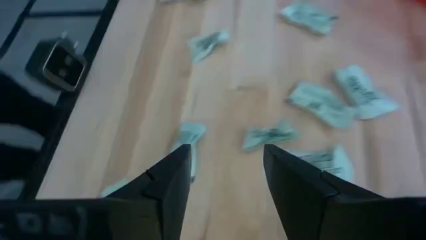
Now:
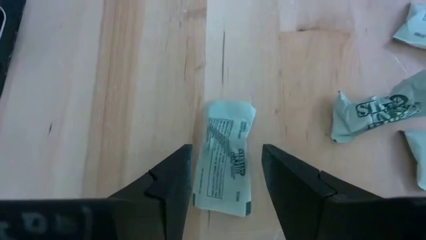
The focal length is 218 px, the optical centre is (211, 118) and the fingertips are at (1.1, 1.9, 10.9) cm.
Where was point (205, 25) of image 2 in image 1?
[188, 81]
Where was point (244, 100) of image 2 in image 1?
[201, 123]
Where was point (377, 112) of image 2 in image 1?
[263, 135]
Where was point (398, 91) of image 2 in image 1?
[276, 126]
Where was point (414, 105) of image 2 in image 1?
[284, 135]
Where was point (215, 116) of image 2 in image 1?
[184, 129]
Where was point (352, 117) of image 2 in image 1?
[251, 137]
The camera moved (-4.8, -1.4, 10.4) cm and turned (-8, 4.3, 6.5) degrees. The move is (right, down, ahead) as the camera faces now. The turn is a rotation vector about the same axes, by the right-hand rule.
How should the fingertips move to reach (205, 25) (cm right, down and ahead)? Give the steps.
In image 1: (188, 81)
Lens distortion: small
Corrected for the turn = (188, 81) rotated by (8, -4.3, -6.5) degrees = (164, 52)
Shift in x = 164 − 205 = -41 px
Pixels from centre = 164 − 211 = -47 px
Depth = (focal length × move right − pixels from centre × move ahead) / shift = (218 × (-4.8) − (-47) × 10.4) / (-41) = (-1046.4 − (-488.8)) / (-41) = -557.6 / (-41) = 13.6 cm
Right of the camera = (x − centre x) × depth / focal length = (205 − 211) × 13.6 / 218 = -0.4 cm
Down from the camera = (y − centre y) × depth / focal length = (25 − 118) × 13.6 / 218 = -5.8 cm
From the fingertips = (right, down, depth) − fingertips = (-0.4, -5.8, 13.6) − (1.1, 1.9, 10.9) = (-1.5, -7.7, 2.7) cm
Would closing now pinch that exact spot? no
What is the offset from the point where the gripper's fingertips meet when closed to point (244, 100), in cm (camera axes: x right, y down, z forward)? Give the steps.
In image 1: (201, 123)
Lens distortion: small
Corrected for the turn = (201, 123) rotated by (8, -4.3, -6.5) degrees = (183, 94)
Shift in x = 183 − 244 = -61 px
Pixels from centre = 183 − 211 = -28 px
Depth = (focal length × move right − pixels from centre × move ahead) / shift = (218 × (-4.8) − (-28) × 10.4) / (-61) = (-1046.4 − (-291.2)) / (-61) = -755.2 / (-61) = 12.4 cm
Right of the camera = (x − centre x) × depth / focal length = (244 − 211) × 12.4 / 218 = 1.9 cm
Down from the camera = (y − centre y) × depth / focal length = (100 − 118) × 12.4 / 218 = -1.0 cm
From the fingertips = (right, down, depth) − fingertips = (1.9, -1.0, 12.4) − (1.1, 1.9, 10.9) = (0.8, -2.9, 1.5) cm
Would closing now pinch that exact spot? no
